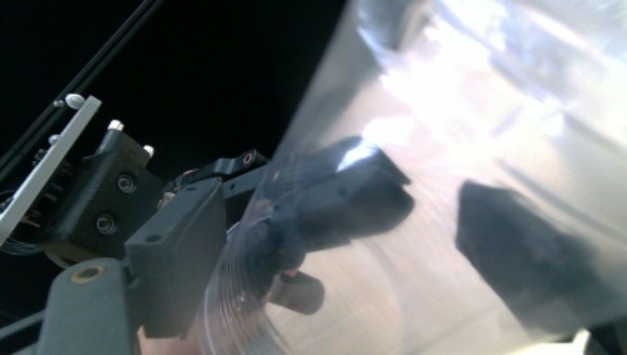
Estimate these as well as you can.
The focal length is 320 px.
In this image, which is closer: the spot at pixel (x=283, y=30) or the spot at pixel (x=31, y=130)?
spot at pixel (x=31, y=130)

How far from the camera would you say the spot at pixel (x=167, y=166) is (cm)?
115.2

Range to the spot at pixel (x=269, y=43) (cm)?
121.0

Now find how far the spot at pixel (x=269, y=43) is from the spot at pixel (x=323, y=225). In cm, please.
125.6

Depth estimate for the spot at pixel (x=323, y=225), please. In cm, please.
7.7

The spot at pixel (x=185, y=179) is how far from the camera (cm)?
16.6

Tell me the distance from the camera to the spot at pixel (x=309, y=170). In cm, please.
8.1

